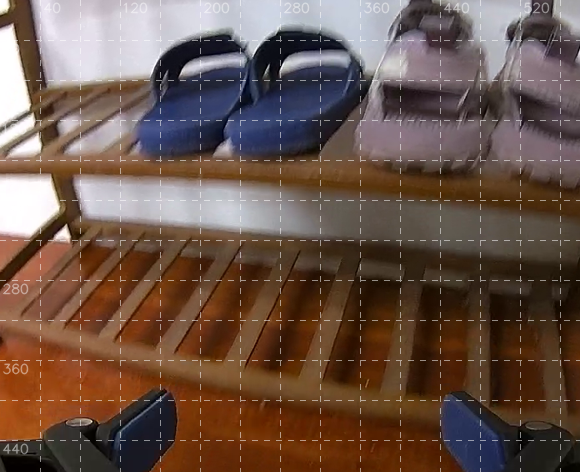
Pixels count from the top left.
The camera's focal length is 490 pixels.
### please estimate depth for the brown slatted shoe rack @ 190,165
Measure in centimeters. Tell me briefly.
About 29.2 centimeters.

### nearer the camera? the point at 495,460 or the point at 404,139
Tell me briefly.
Pretty sure it's the point at 495,460.

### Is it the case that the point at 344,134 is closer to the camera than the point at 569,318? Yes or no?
yes

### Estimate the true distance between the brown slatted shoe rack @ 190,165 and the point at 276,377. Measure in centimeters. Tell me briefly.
Best guess: 19.9 centimeters.

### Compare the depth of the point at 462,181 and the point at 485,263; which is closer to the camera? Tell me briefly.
That would be the point at 462,181.

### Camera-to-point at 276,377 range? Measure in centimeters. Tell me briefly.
The depth is 39.9 centimeters.

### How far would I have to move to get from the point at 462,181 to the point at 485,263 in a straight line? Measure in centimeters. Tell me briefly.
I'd say 29.3 centimeters.

